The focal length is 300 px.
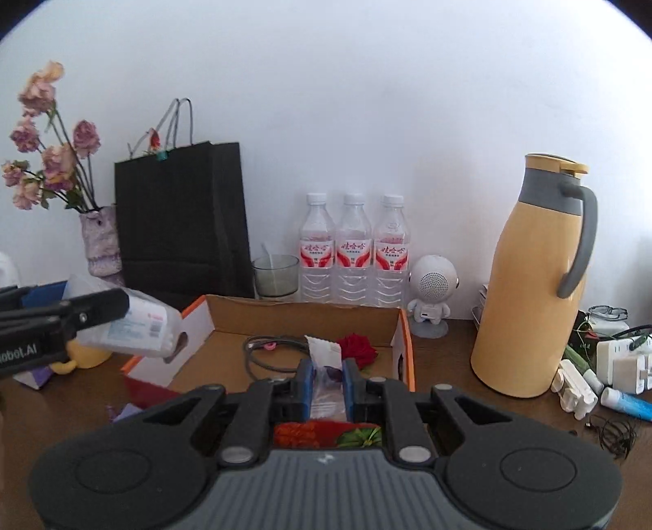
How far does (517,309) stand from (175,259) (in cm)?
53.9

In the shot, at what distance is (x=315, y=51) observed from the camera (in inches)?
16.03

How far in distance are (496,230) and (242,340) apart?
1.616ft

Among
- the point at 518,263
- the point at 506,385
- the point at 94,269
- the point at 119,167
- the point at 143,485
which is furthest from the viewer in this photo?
the point at 94,269

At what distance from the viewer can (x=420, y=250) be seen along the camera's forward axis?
0.53 m

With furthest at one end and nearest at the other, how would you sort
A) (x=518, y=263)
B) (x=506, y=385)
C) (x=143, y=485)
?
(x=506, y=385)
(x=518, y=263)
(x=143, y=485)

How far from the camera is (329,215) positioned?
0.51 meters

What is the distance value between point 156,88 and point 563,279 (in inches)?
31.03

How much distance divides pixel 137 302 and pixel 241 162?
427 millimetres

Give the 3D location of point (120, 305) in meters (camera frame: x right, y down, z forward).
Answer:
(-0.119, 0.006, 0.144)

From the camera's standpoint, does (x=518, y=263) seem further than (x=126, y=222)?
No

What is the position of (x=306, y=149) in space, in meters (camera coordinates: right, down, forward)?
(-0.037, -0.254, 0.487)

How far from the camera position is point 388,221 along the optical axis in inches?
18.73

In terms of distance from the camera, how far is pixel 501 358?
354mm

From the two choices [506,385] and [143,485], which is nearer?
[143,485]

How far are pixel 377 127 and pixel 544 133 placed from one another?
318 mm

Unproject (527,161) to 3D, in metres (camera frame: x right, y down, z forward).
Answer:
(0.252, -0.167, 0.294)

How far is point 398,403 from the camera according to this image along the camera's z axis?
83 millimetres

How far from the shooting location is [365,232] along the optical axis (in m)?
0.49

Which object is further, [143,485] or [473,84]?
[473,84]

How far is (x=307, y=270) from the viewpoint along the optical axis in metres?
0.52

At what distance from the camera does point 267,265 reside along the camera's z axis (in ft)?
1.85

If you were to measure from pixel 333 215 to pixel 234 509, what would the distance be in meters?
0.50
